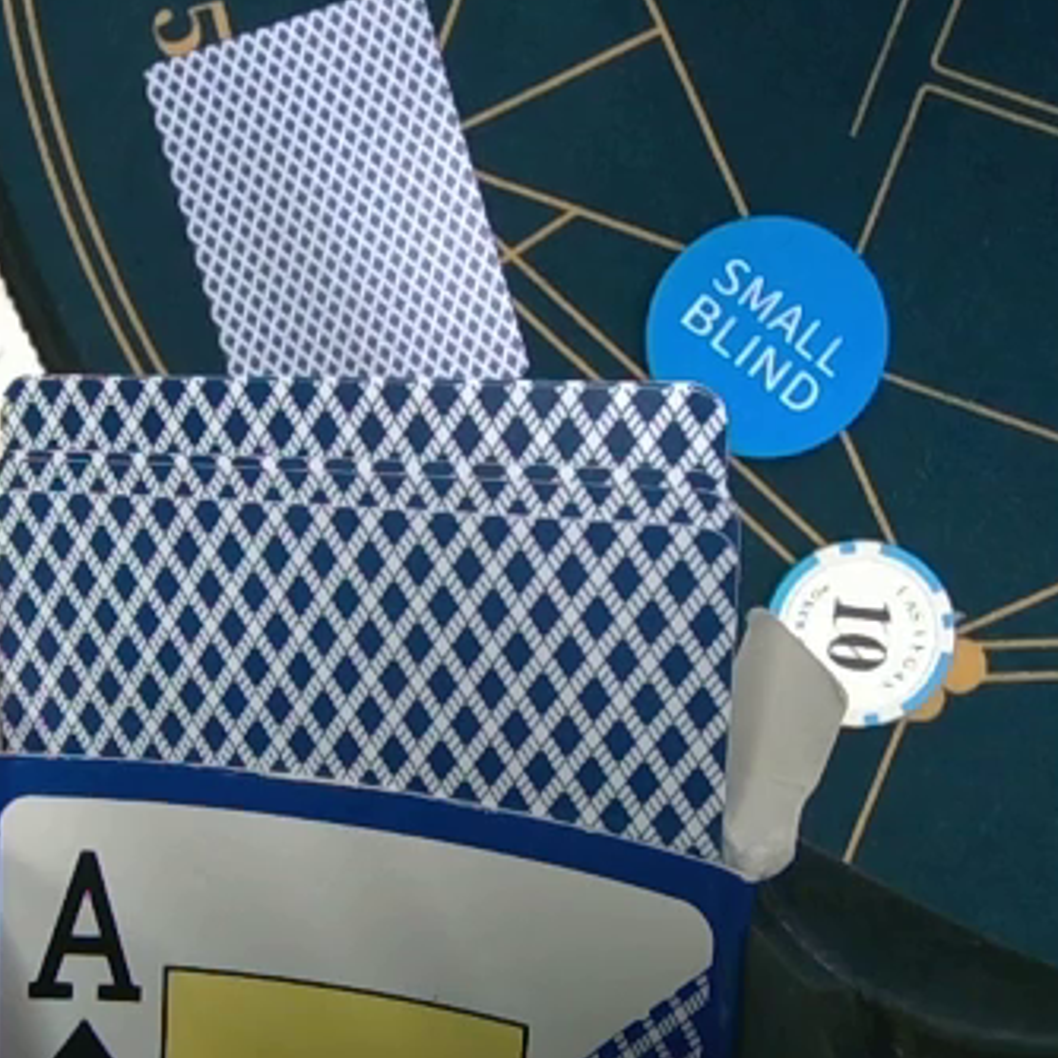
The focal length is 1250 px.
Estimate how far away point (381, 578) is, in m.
0.10
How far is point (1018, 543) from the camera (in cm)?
26.3
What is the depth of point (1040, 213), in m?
0.26
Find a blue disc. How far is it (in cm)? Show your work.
Location: (771, 315)
Opposite edges: (689, 251), (858, 414)
Size in pixels = sqrt((858 - 689)^2 + (414 - 251)^2) = 235 px
Real size ≈ 4.9 cm
Distance = focal length * real size / size in pixels = 1250 * 4.9 / 235 = 26.1 cm
